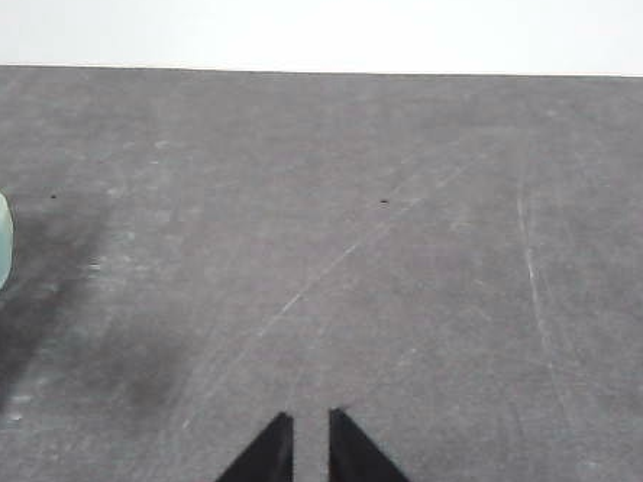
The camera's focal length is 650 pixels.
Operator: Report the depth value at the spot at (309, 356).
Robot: The spot at (309, 356) sits 31.2 centimeters from the camera.
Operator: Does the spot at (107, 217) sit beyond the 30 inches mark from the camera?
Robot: no
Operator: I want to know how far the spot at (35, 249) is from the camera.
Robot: In camera coordinates, the spot at (35, 249) has a depth of 38.3 centimeters.
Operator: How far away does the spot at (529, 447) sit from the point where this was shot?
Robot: The camera is separated from the spot at (529, 447) by 27.0 centimeters.
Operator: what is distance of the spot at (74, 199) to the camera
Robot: The z-distance from the camera to the spot at (74, 199) is 43.9 centimeters.
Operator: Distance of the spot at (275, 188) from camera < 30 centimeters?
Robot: no
